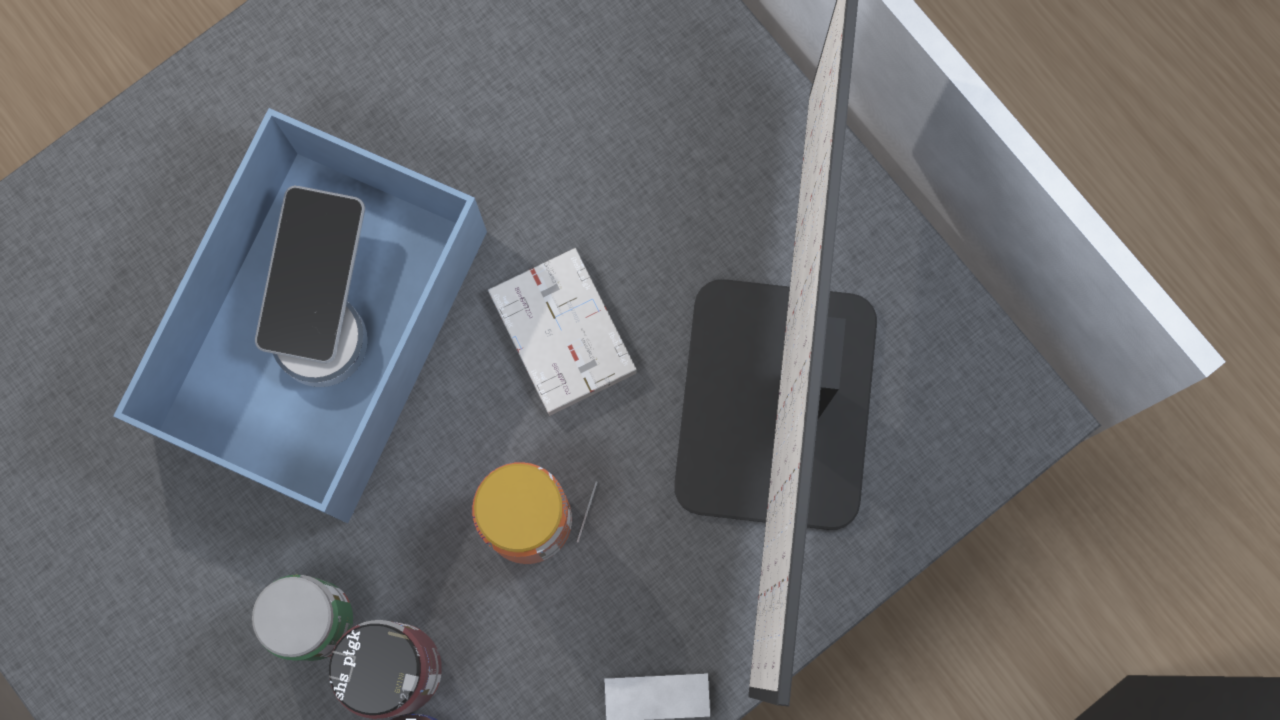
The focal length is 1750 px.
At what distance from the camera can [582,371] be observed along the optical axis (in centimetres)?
159.4

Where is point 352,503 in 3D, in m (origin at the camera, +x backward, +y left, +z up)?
(-1.575, 0.259, -0.129)

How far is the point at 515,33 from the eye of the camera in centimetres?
167.5

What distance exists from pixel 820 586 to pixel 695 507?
134 millimetres

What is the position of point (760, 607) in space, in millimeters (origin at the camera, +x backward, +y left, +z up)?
(-1428, -98, -202)

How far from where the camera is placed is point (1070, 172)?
7.680ft

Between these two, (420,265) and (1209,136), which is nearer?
(420,265)

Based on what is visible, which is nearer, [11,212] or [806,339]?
[806,339]

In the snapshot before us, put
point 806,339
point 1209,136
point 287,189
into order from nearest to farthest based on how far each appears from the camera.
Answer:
point 806,339
point 287,189
point 1209,136

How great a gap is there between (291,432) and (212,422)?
0.07 m

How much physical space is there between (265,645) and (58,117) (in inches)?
45.37

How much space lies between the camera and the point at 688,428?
1598 millimetres

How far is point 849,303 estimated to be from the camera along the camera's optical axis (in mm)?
1618

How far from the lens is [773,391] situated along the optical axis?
5.262ft

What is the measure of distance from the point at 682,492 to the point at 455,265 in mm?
290

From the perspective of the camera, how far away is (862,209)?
1644mm

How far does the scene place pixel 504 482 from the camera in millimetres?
1472
